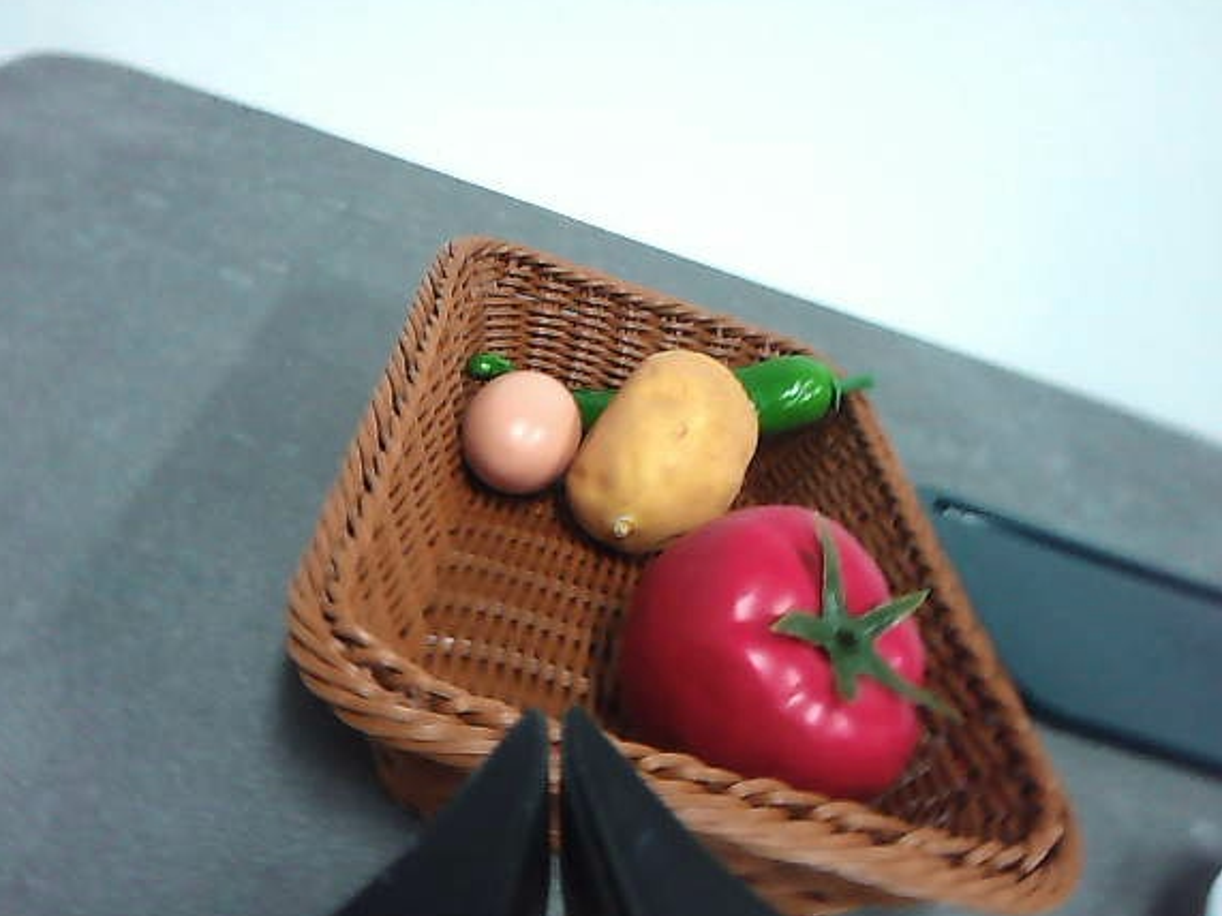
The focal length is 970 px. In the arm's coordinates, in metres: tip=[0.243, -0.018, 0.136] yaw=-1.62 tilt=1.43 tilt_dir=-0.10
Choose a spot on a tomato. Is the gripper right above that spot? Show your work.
Tomato: at (769, 647)
Where the gripper would land: below the picture
Offset right in the picture ≈ 0.070 m
Offset up in the picture ≈ 0.100 m
Picture right, in the arm's axes = (cos(yaw), sin(yaw)) = (cos(-1.62), sin(-1.62)) = (-0.049, -0.999)
Picture up, in the arm's axes = (-sin(yaw), cos(yaw)) = (0.999, -0.049)
Move = offset right × picture right + offset up × picture up = 0.070 × (-0.049, -0.999) + 0.100 × (0.999, -0.049) = (0.096, -0.075) m
Goal = tip + move = (0.243, -0.018) + (0.096, -0.075) = (0.339, -0.093) m
Distance to move = √(0.096² + (-0.075)²) = 0.122 m
Lined up (within 0.02 m)? 0.122 ≥ 0.02, so no
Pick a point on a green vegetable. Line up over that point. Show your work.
Green vegetable: at (792, 390)
Where the gripper would land: below the picture
Offset right in the picture ≈ 0.119 m
Offset up in the picture ≈ 0.288 m
Picture right, in the arm's axes = (cos(yaw), sin(yaw)) = (cos(-1.62), sin(-1.62)) = (-0.049, -0.999)
Picture up, in the arm's axes = (-sin(yaw), cos(yaw)) = (0.999, -0.049)
Move = offset right × picture right + offset up × picture up = 0.119 × (-0.049, -0.999) + 0.288 × (0.999, -0.049) = (0.282, -0.133) m
Goal = tip + move = (0.243, -0.018) + (0.282, -0.133) = (0.525, -0.151) m
Distance to move = √(0.282² + (-0.133)²) = 0.312 m
Lined up to begin with (within 0.02 m)? 0.312 ≥ 0.02, so no
